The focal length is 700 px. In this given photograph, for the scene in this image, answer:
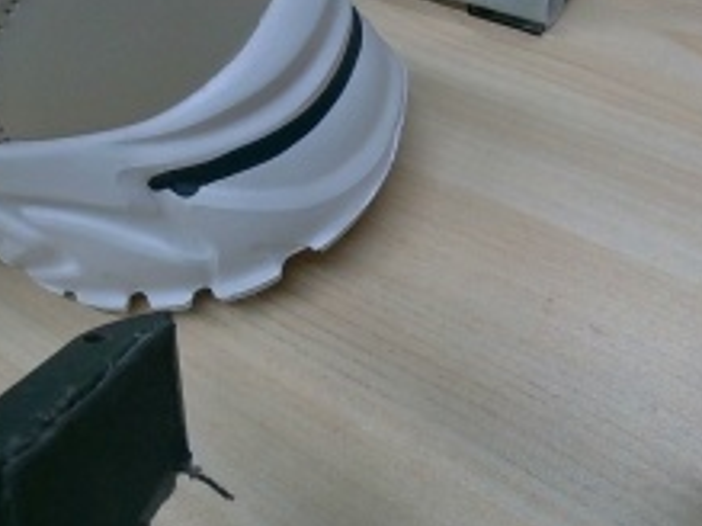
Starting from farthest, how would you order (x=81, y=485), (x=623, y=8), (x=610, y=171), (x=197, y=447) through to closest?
(x=623, y=8)
(x=610, y=171)
(x=197, y=447)
(x=81, y=485)

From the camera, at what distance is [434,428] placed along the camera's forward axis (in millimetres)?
119

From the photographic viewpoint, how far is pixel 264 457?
122 millimetres

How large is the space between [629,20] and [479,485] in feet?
0.422

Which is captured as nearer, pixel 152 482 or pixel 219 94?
pixel 152 482

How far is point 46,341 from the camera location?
0.485 feet

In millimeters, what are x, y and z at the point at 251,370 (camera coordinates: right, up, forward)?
(-18, -20, 133)

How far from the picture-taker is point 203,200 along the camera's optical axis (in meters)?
0.124

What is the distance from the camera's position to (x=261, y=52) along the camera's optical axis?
118 millimetres

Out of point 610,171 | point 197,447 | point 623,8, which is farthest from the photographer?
point 623,8

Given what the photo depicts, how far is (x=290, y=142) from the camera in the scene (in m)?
0.125

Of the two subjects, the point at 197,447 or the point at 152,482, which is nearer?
the point at 152,482

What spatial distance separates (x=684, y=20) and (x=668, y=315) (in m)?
0.091

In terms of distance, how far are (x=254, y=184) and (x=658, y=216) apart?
0.080 meters

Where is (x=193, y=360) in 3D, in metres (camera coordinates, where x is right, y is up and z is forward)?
(-0.030, -0.019, 0.137)

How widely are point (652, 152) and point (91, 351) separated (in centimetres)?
12.0

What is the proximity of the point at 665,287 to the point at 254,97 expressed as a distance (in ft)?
0.268

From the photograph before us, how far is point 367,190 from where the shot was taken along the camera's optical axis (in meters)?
0.135

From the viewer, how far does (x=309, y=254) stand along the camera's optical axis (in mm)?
148

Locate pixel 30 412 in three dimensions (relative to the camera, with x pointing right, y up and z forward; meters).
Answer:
(-0.030, -0.014, 0.069)

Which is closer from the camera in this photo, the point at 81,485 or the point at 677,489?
the point at 81,485

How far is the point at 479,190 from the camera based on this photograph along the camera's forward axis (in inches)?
5.89

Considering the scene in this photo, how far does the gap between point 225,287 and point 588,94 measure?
9.5cm
